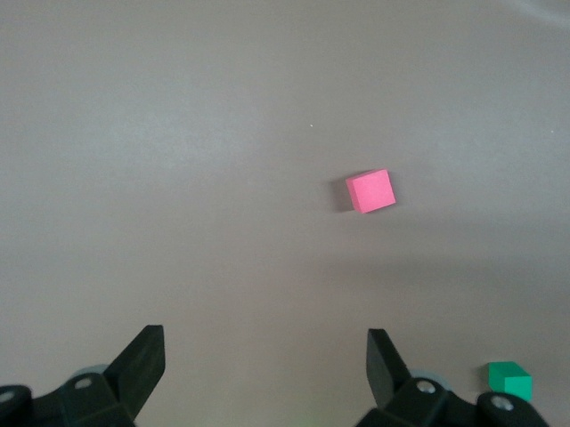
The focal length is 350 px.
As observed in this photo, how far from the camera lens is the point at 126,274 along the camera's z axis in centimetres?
64.2

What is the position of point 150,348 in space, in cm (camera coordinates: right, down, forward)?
(-5.5, 5.2, 13.6)

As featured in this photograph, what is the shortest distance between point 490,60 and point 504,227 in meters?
0.30

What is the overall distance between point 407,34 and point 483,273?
45.7 cm

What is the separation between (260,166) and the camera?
0.62 metres

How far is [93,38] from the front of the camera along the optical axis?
1.936ft

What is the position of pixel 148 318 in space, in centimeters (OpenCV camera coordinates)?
(-26.5, 19.2, 65.3)

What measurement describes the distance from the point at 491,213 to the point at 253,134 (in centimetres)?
46.0

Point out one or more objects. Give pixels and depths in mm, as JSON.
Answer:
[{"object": "green cube", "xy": [509, 382], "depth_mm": 621}, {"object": "red cube", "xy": [370, 190], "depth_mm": 571}]

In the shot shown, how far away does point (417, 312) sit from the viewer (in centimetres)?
65.6

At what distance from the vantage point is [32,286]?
2.111 ft

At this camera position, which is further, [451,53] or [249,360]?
[249,360]

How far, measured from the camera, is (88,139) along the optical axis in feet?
2.00

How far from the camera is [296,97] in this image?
0.60 metres

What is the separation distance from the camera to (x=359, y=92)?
1.984ft

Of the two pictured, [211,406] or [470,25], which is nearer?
[470,25]

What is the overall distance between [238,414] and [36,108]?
2.238 feet
